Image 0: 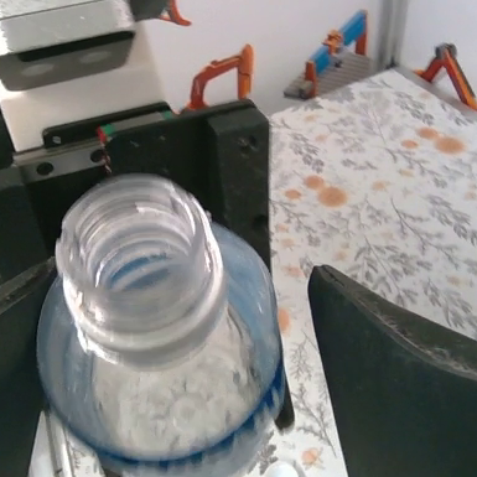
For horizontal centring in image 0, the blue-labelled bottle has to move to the right.
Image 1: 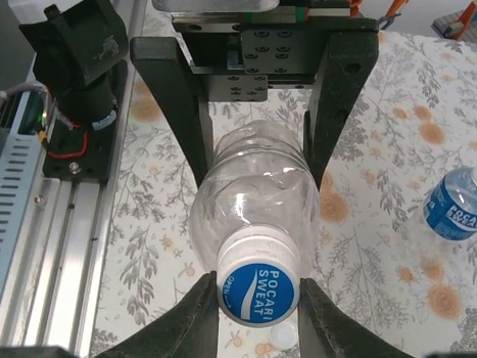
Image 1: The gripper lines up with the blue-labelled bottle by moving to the right.
